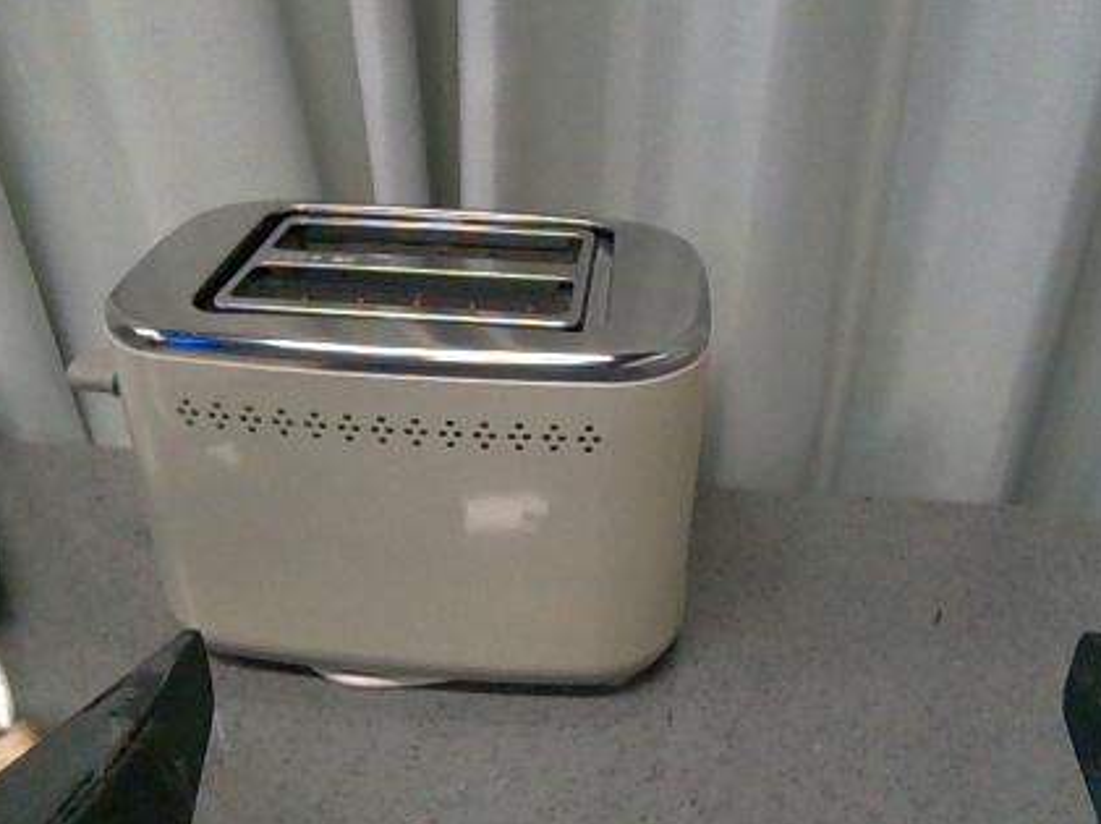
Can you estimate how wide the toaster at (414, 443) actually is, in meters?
about 0.232 m
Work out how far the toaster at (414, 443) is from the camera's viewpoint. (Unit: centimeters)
about 40.8 cm
